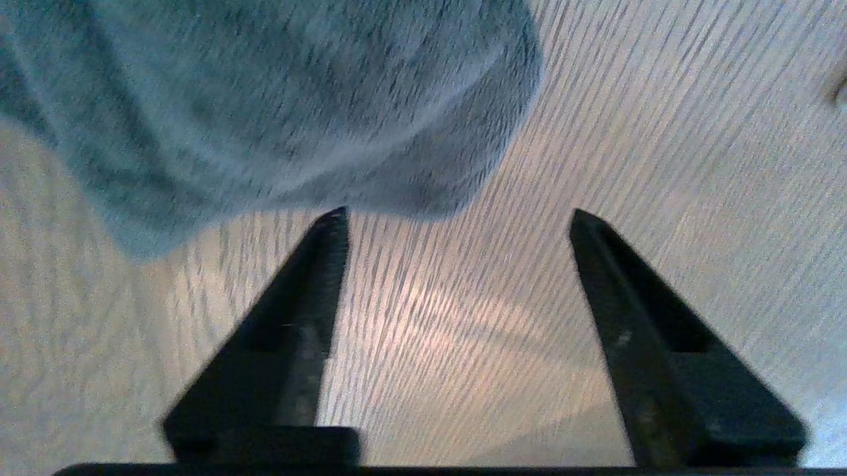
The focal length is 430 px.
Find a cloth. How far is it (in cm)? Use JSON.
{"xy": [278, 100], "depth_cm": 13.1}
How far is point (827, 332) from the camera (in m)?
0.270
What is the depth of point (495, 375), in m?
0.276
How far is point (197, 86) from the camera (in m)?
0.129
